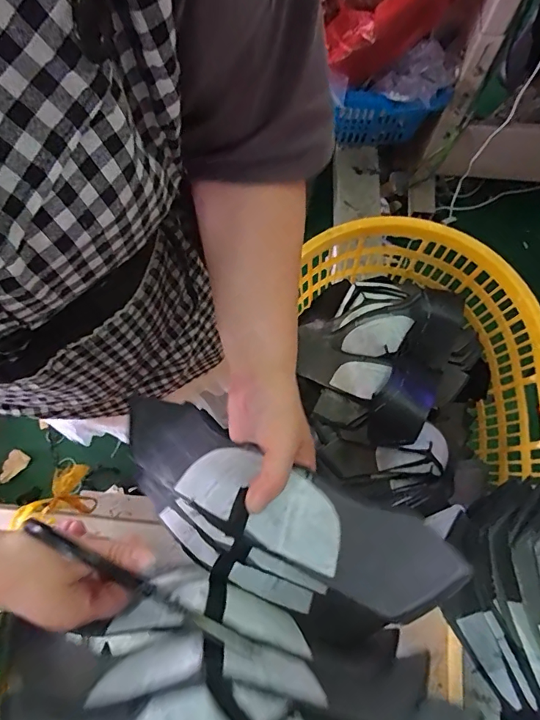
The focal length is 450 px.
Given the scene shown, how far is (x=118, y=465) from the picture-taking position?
118.1 cm

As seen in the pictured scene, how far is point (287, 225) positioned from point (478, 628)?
0.382 metres

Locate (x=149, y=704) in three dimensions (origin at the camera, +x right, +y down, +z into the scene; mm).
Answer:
(-77, 219, 288)

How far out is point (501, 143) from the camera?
1.231 meters

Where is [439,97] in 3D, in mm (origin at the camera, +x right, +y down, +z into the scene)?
(367, -571, 988)

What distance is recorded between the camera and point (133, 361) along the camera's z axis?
17.55 inches

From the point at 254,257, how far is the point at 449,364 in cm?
55.2

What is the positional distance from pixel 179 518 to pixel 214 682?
0.132 meters

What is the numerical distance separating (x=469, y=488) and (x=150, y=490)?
21.12 inches

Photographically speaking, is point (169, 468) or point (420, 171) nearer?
point (169, 468)

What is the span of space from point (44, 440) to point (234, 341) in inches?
39.42

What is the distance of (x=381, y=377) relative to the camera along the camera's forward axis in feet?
2.453

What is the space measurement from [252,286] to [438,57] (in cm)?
90.6

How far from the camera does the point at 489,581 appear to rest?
395 millimetres

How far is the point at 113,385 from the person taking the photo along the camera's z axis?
469 millimetres

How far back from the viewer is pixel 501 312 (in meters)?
0.784

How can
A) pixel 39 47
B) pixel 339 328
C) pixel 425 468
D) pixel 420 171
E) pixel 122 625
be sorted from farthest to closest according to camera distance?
1. pixel 420 171
2. pixel 339 328
3. pixel 425 468
4. pixel 122 625
5. pixel 39 47

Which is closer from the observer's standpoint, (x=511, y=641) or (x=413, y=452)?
(x=511, y=641)

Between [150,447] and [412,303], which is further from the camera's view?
[412,303]

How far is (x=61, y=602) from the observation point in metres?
0.312

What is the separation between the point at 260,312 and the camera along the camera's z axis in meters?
0.363

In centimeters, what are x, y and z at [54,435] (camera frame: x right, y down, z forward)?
(-56.2, 19.6, 118.7)

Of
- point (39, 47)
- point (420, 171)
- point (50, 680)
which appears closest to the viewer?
point (39, 47)
